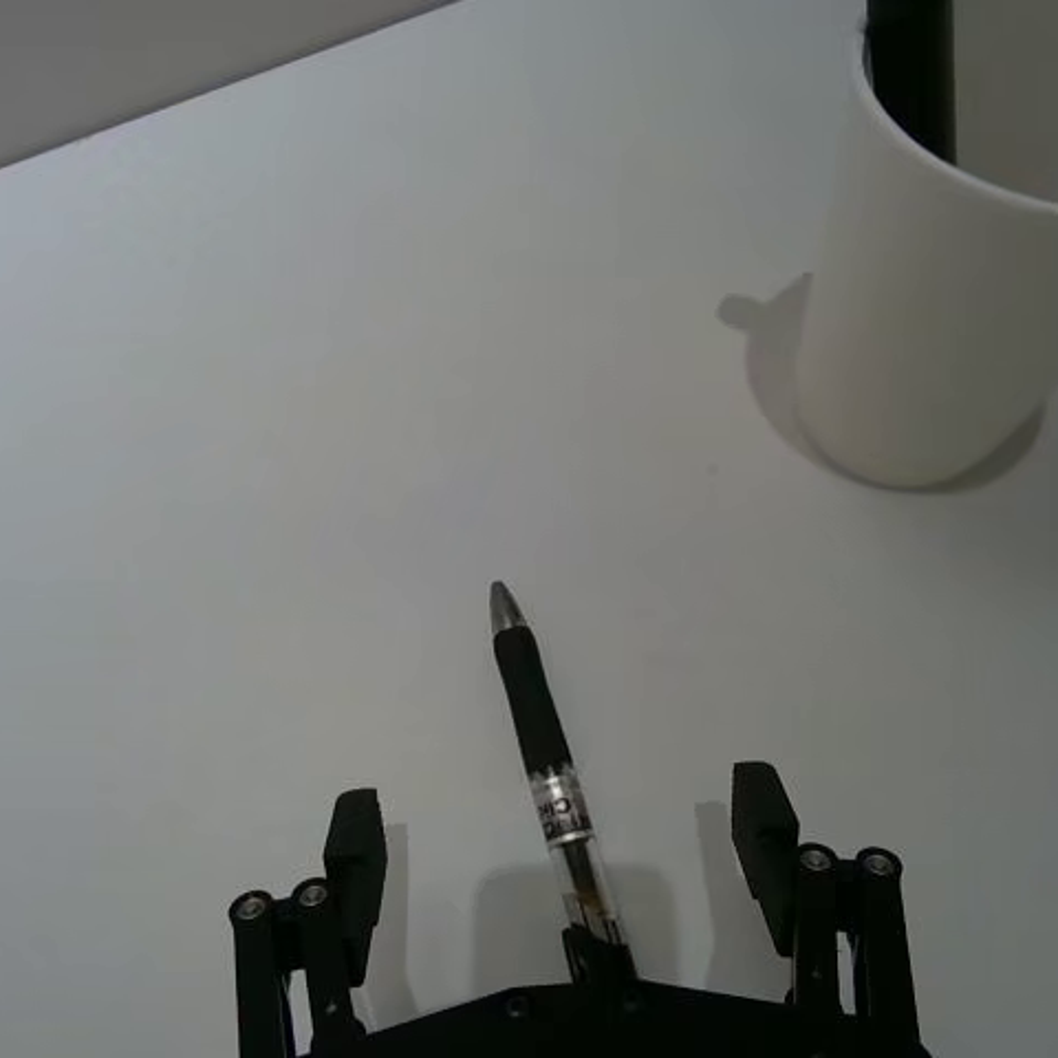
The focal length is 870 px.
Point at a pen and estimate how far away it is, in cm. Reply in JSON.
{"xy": [911, 67], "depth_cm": 19.2}
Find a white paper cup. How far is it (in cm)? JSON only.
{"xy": [966, 285], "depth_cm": 18.9}
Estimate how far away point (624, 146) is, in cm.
35.6
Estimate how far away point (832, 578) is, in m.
0.259
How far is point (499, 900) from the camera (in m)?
0.214
